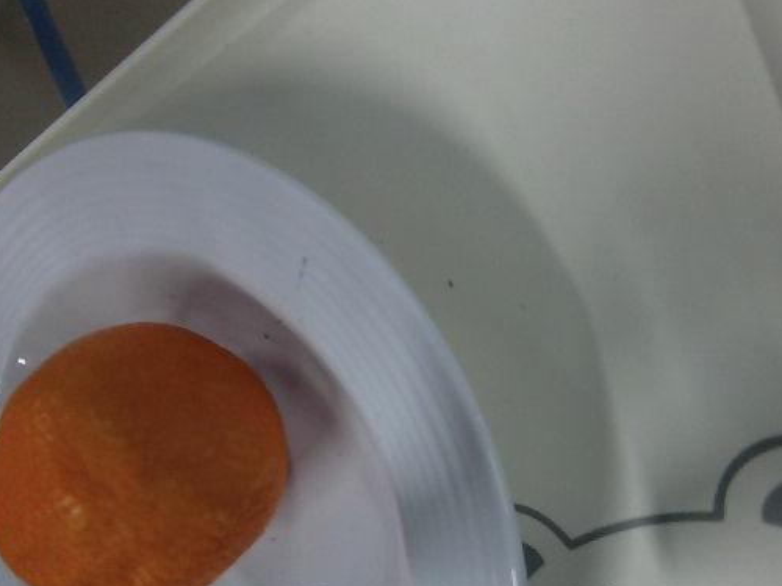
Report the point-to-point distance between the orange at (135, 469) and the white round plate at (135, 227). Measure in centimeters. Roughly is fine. Approx. 7cm
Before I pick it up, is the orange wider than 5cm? Yes
